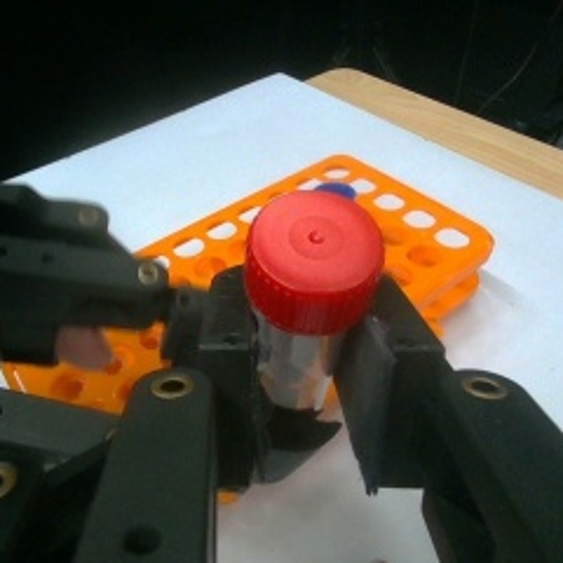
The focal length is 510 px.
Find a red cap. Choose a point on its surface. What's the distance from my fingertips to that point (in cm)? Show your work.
Where the fingertips would meet: at (288, 310), depth ≈ 11.2 cm
Red cap: at (315, 240), depth ≈ 6.6 cm
Ahead = object depth - fingertip depth = 6.6 - 11.2 = -4.6 cm
Right of the fingertips ≈ 0.0 cm
Down from the fingertips ≈ -1.2 cm
Straight-line distance = sqrt(ahead^2 + right^2 + down^2) = sqrt((-4.6)^2 + 0.0^2 + (-1.2)^2) = 4.8 cm
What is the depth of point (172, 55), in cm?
112.7
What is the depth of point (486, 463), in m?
0.055
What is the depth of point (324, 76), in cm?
59.2
